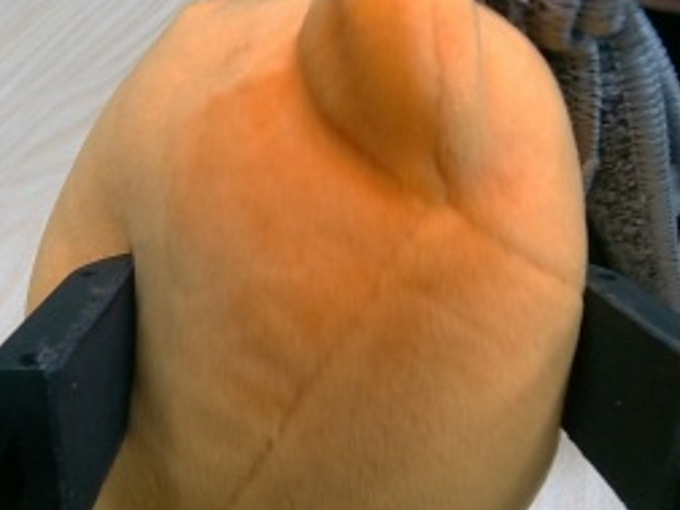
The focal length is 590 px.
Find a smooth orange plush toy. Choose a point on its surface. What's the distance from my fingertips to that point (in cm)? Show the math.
Where the fingertips would meet: at (335, 292), depth: about 11.4 cm
Smooth orange plush toy: at (327, 168), depth: about 7.4 cm
Forward = object depth - fingertip depth = 7.4 - 11.4 = -4.0 cm
Right of the fingertips: about -0.4 cm
Down from the fingertips: about -1.8 cm
Straight-line distance = sqrt(forward^2 + right^2 + down^2) = sqrt((-4.0)^2 + (-0.4)^2 + (-1.8)^2) = 4.4 cm
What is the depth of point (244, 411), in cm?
7.5
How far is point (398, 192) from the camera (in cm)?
7.3
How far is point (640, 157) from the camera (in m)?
0.128
